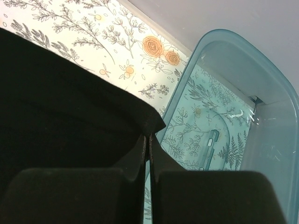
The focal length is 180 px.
**Could you figure out which of the black t-shirt seen at (x=56, y=107) and the point at (x=267, y=123) is farther away?**
The point at (x=267, y=123)

**What's the as-the-crow-flies distance from the point at (x=129, y=28) to the point at (x=161, y=69) in centimetres? A rough figure will do.**
8cm

**Depth of the point at (x=95, y=147) from the viewer in centimetres? A rough figure will do.**
22cm

**What's the camera's distance to the point at (x=68, y=121) in centimetres? A rough figure will do.**
22cm

**From this vantage point, how far off is the point at (x=181, y=27) in centimetres? A rough figure will do.**
33cm

**When you look at this picture and think about how far things are from the camera, which would you say is nearer, the point at (x=63, y=112) or the point at (x=161, y=69)?**
The point at (x=63, y=112)

**Find the depth of the point at (x=129, y=28). [centimetres] A rough figure will do.**
30cm

